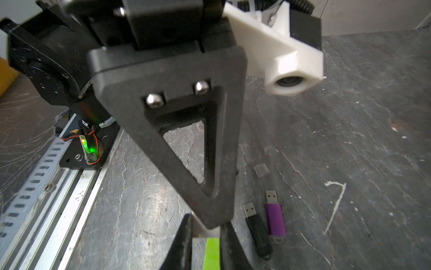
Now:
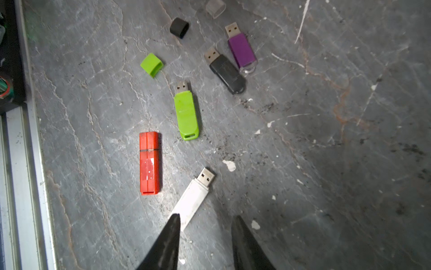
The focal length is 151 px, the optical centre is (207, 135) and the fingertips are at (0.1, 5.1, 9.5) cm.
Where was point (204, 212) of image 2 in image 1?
out of view
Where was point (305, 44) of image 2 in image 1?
[333, 240]
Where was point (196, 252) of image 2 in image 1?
out of view
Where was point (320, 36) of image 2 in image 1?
[348, 240]
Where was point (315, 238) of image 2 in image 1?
out of view
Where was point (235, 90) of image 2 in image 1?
[261, 254]
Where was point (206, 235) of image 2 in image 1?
out of view
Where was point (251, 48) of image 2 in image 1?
[283, 219]
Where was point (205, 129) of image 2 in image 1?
out of view
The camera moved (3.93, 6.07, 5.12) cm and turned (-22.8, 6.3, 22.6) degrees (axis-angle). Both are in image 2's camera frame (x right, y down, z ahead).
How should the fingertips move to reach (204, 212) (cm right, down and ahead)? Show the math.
Same point in image 1: out of view, so can't triangulate
Estimated depth ≈ 14.0 cm
Right of the camera ≈ -0.3 cm
Down from the camera ≈ 6.7 cm
Offset = (right, down, depth) - fingertips = (-0.3, 6.7, 14.0) - (0.1, 5.1, 9.5) = (-0.4, 1.6, 4.5) cm
Would closing now pinch that exact spot? no
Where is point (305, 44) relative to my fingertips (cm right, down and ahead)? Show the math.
Same point in image 1: (333, 240)
Lens distortion: small, but non-square pixels can throw off triangulation
Estimated depth ≈ 14.9 cm
Right of the camera ≈ 9.7 cm
Down from the camera ≈ -8.3 cm
Offset = (right, down, depth) - fingertips = (9.7, -8.3, 14.9) - (0.1, 5.1, 9.5) = (9.6, -13.4, 5.4) cm
Would closing now pinch that exact spot? no
